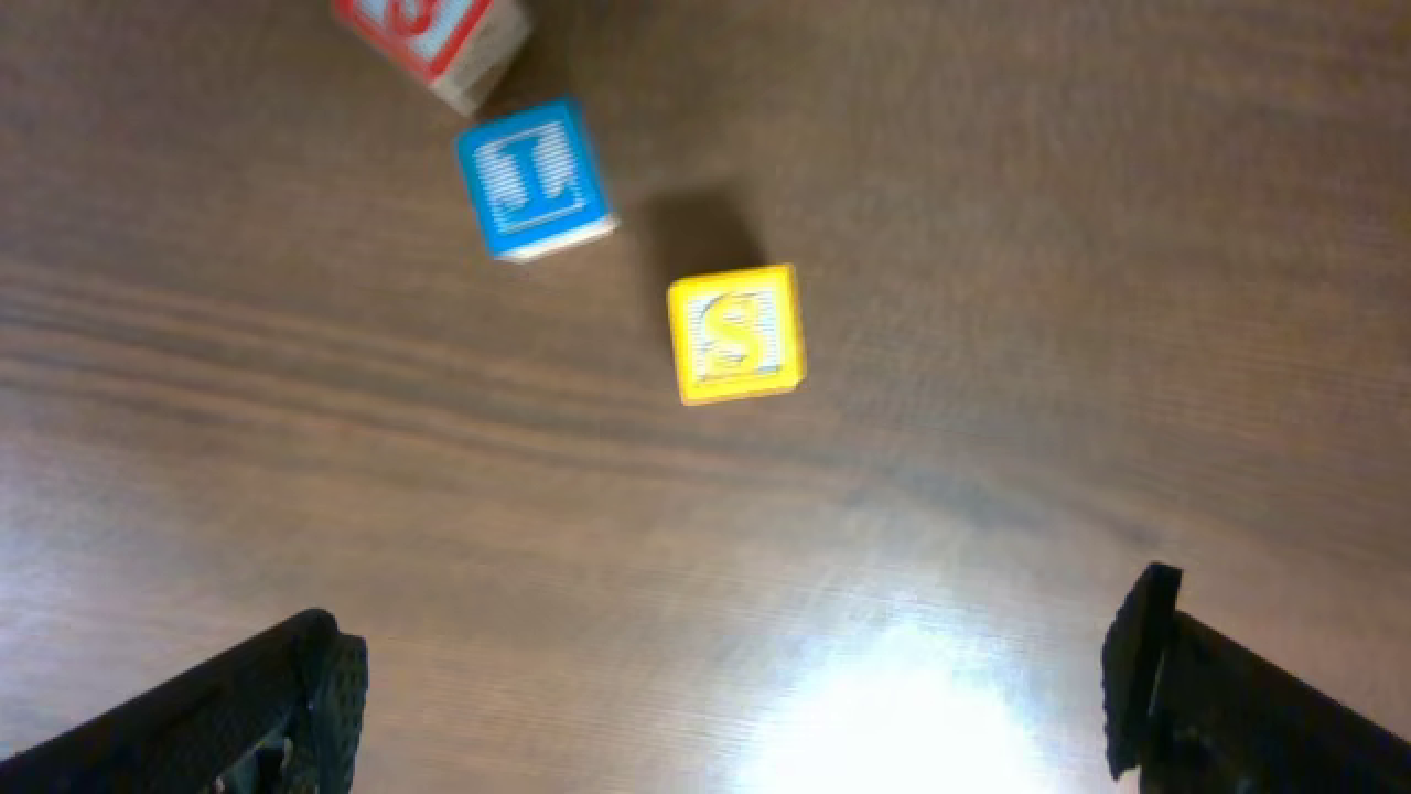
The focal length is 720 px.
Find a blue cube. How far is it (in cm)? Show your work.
Position in the image: (525, 153)
Endpoints: (512, 115), (556, 249)
Span in the image = √((556 - 512)² + (249 - 115)²) = 141 px
Real span ≈ 3.3 cm
Depth = focal length × real span / span in the image = 720 × 3.3 / 141 = 16.9 cm
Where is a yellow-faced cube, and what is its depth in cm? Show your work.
Position in the image: (737, 331)
Endpoints: (673, 343), (799, 326)
Span in the image = √((799 - 673)² + (343 - 326)²) = 127 px
Real span ≈ 3.2 cm
Depth = focal length × real span / span in the image = 720 × 3.2 / 127 = 18.1 cm
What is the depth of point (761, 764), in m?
0.231
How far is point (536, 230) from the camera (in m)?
0.176
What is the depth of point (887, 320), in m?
0.211
